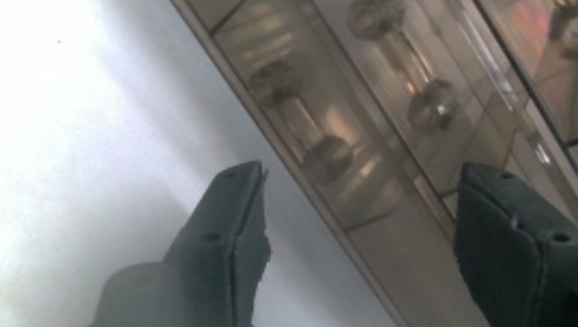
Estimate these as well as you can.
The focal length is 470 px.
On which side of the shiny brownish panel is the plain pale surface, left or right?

Left

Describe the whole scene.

A smooth whitish surface fills the left side of the view, and a shiny brownish panel with reflections runs diagonally across the right. Rounded, knob-like shapes joined by short bars show on the panel. Two dark gripper fingers reach in from the bottom, with an open gap between them.

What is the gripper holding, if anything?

The gripper does not appear to be holding anything.

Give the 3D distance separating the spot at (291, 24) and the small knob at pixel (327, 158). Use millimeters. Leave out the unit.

38

